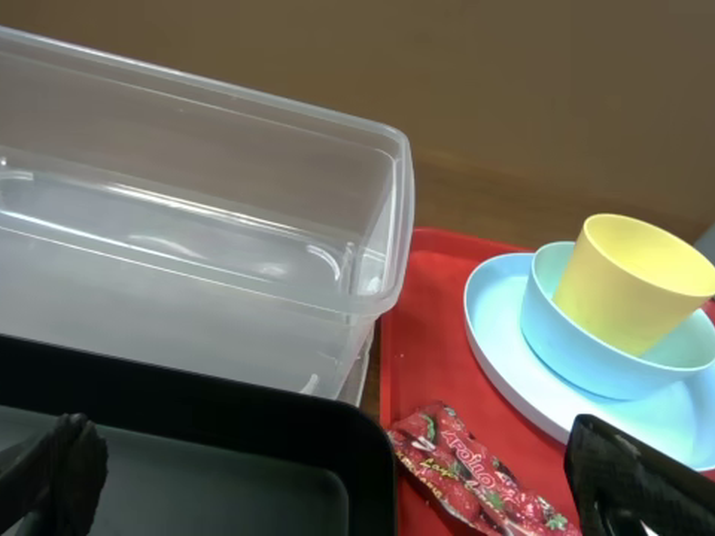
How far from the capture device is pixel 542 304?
307 millimetres

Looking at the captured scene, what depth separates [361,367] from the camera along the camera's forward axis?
0.289m

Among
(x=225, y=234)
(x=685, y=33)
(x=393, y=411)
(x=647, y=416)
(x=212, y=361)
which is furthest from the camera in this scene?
(x=685, y=33)

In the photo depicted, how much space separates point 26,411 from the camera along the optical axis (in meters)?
0.221

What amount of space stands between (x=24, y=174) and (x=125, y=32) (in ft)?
0.851

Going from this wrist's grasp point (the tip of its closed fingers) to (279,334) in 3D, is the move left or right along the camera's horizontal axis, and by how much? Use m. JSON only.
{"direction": "left", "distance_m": 0.029}

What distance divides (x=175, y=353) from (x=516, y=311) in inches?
9.41

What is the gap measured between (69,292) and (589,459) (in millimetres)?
212

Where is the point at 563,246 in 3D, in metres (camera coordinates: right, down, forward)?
(0.143, -0.015, 0.342)

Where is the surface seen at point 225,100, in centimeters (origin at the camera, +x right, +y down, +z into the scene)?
(-8.8, -11.2, 31.8)

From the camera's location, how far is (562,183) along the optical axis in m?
0.598

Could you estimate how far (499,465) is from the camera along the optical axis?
0.256 metres

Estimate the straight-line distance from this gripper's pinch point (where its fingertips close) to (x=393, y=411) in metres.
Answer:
0.182

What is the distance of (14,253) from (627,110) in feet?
1.990

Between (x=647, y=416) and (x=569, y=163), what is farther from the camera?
(x=569, y=163)

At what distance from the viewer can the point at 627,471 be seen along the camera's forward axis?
77 millimetres

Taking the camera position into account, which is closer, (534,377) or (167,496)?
(167,496)

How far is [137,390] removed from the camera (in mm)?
213

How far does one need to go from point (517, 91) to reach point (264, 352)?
465 millimetres

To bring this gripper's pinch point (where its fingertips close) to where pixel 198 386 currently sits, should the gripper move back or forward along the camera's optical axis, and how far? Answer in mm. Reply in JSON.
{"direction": "forward", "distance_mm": 116}

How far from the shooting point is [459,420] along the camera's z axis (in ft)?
0.892

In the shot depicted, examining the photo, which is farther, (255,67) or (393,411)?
(255,67)

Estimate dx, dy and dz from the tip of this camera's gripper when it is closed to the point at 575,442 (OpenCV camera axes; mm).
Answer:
(47, 0, -1)

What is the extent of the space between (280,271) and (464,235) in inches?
6.34

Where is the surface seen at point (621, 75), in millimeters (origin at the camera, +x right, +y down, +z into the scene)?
(289, -211, 539)

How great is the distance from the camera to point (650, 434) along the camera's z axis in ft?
0.986

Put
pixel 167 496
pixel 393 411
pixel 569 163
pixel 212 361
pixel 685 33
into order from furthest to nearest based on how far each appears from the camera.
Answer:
1. pixel 569 163
2. pixel 685 33
3. pixel 393 411
4. pixel 212 361
5. pixel 167 496
